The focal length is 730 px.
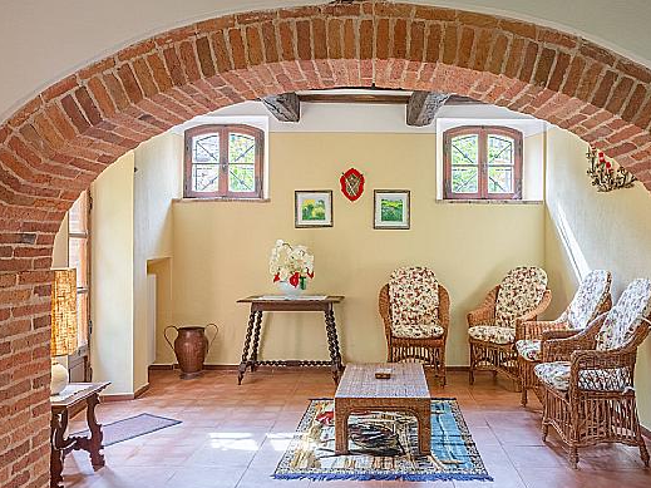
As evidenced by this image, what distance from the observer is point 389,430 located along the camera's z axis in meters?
5.19

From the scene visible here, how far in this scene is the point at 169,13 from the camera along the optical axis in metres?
3.12

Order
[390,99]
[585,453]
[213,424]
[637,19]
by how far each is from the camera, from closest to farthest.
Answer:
[637,19], [585,453], [213,424], [390,99]

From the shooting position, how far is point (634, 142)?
3150mm

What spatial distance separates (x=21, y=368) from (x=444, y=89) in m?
2.39

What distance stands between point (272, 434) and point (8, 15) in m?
3.27

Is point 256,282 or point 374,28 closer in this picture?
point 374,28

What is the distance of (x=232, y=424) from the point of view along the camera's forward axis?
557 cm

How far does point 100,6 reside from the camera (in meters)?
3.16

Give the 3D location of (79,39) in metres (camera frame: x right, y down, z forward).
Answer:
(-1.04, -0.86, 3.15)

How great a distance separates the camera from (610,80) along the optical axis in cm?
299

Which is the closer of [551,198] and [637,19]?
[637,19]

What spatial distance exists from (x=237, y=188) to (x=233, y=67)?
494 cm

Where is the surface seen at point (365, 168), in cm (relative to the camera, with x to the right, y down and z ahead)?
(43, -81, 781)

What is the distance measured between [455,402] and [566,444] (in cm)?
153

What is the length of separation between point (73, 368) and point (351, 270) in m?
3.07

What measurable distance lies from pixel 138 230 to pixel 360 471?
132 inches

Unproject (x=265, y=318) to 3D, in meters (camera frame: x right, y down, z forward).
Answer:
(-0.65, 0.80, 7.89)

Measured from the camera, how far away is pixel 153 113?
3361 millimetres

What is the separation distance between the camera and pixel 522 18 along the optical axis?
3.00 m

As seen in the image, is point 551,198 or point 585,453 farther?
point 551,198

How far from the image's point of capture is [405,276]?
7492 mm

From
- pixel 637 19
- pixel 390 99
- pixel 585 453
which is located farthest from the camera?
pixel 390 99
